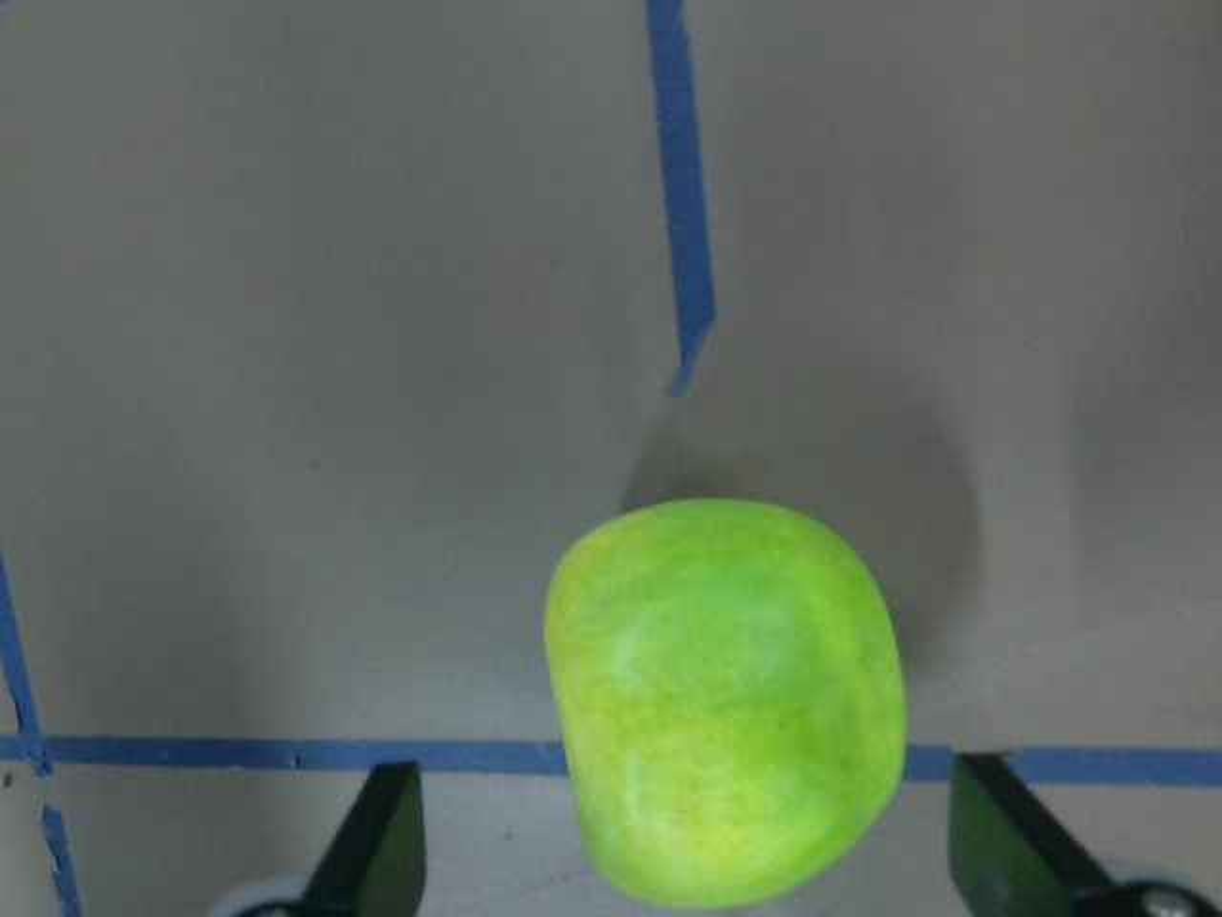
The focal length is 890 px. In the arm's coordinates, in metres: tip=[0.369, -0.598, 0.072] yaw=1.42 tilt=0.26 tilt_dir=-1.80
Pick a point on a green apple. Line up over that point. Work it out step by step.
Green apple: pixel (722, 660)
Going straight down, the gripper lands at: (709, 710)
Offset right in the image: about 0.003 m
Offset up in the image: about 0.011 m
Image right, in the arm's axes = (cos(yaw), sin(yaw)) = (cos(1.42), sin(1.42)) = (0.150, 0.989)
Image up, in the arm's axes = (-sin(yaw), cos(yaw)) = (-0.989, 0.150)
Move = offset right * image right + offset up * image up = 0.003 * (0.150, 0.989) + 0.011 * (-0.989, 0.150) = (-0.010, 0.005) m
New position = tip + move = (0.369, -0.598) + (-0.010, 0.005) = (0.359, -0.593) m
Distance to move = sqrt((-0.010)^2 + 0.005^2) = 0.011 m
Lined up already (within 0.02 m)? 0.011 < 0.02, so yes
